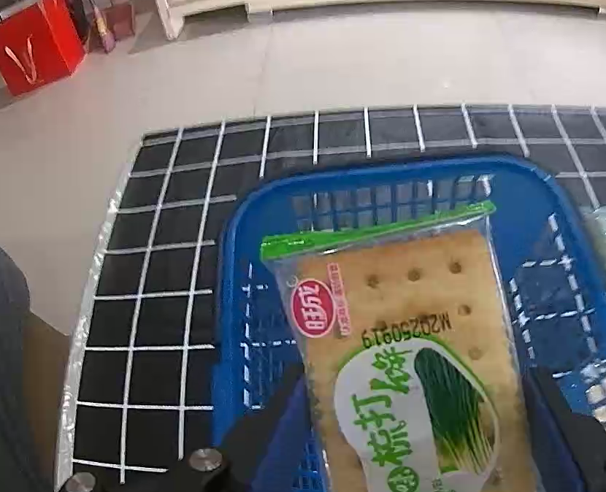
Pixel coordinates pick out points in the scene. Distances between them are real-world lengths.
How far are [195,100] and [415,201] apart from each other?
3.814 feet

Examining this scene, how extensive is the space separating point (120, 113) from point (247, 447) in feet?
4.674

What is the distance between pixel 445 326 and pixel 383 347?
0.016 m

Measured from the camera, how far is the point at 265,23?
57.10 inches

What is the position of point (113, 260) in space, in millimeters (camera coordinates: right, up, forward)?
(-179, -13, 393)

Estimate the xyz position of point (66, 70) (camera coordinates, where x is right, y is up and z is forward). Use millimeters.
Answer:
(-992, 681, 1526)

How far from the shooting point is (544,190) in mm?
208

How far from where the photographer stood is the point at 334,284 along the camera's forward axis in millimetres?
115

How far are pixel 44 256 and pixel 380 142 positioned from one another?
3.273 feet

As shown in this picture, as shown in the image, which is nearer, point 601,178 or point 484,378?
point 484,378

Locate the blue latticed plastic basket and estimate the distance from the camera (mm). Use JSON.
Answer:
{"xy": [239, 277], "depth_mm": 212}

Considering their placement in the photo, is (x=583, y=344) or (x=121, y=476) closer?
(x=583, y=344)

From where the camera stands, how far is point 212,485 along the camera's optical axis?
0.238 feet

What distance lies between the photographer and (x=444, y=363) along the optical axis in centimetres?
10.3

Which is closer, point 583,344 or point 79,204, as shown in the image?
point 583,344

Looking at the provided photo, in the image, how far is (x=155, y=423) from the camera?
30.3cm

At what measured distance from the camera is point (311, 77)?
122.1 cm

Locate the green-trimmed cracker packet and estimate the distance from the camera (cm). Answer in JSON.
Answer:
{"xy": [420, 409], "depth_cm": 10.2}

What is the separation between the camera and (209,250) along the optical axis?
381mm
